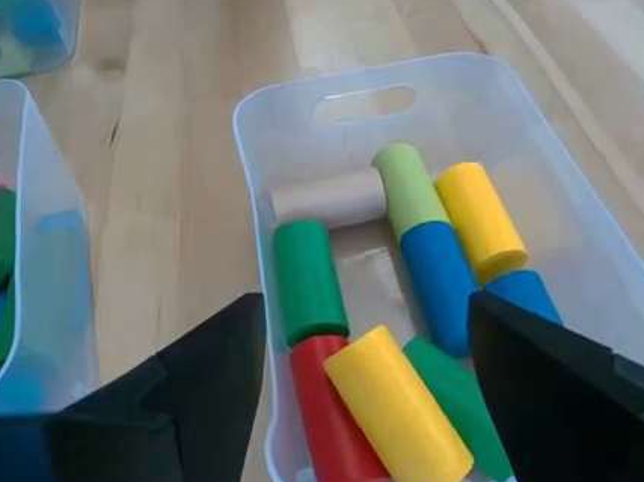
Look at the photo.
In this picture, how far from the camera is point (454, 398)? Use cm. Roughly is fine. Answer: about 20 cm
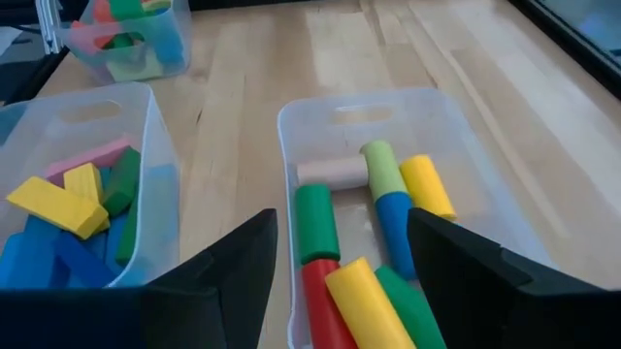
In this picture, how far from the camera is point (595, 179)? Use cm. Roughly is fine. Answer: about 29 cm
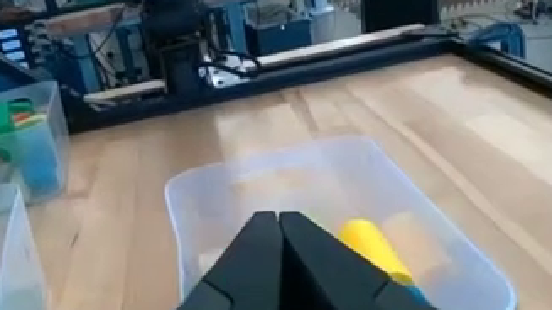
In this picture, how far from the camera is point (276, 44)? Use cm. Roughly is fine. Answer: about 245 cm
